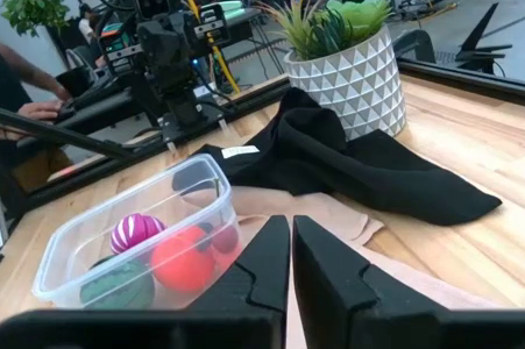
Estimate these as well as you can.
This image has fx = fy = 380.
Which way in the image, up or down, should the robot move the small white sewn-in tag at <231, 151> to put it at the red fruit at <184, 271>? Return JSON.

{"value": "down"}

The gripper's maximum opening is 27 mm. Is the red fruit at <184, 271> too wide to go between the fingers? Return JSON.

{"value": true}

